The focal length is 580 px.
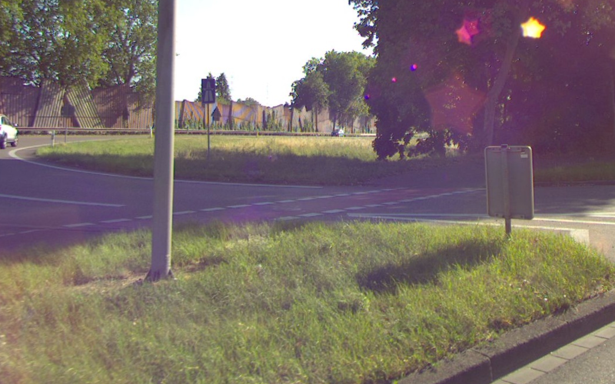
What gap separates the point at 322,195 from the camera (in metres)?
13.2

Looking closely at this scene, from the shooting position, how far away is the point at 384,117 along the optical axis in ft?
119

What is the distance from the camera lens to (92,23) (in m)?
57.7

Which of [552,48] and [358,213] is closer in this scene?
[358,213]

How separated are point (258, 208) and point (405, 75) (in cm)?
1443

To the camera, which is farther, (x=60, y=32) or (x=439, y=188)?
(x=60, y=32)

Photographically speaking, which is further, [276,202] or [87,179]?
[87,179]

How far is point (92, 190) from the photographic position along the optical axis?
1355 cm

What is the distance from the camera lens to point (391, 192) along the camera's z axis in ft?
46.4

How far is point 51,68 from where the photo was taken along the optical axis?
5239 cm

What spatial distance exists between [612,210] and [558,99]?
23028 mm

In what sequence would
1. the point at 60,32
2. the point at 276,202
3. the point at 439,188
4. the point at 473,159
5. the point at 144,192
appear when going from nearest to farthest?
the point at 276,202, the point at 144,192, the point at 439,188, the point at 473,159, the point at 60,32

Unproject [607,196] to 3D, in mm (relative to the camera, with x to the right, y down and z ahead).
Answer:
(6571, 91, 12831)

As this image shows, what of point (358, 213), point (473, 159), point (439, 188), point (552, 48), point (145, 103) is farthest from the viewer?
point (145, 103)

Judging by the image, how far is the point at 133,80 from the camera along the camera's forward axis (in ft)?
221

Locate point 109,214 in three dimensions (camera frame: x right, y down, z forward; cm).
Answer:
(-329, 35, 988)

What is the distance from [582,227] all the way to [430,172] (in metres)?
10.6

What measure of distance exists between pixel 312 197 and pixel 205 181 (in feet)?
15.2

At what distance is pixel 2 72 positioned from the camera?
51.0m

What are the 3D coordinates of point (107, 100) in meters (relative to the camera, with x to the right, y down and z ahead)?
(-20.91, -9.25, 60.55)

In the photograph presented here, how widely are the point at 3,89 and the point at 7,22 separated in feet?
20.8

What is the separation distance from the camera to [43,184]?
46.6 feet

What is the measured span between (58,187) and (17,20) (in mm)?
39225
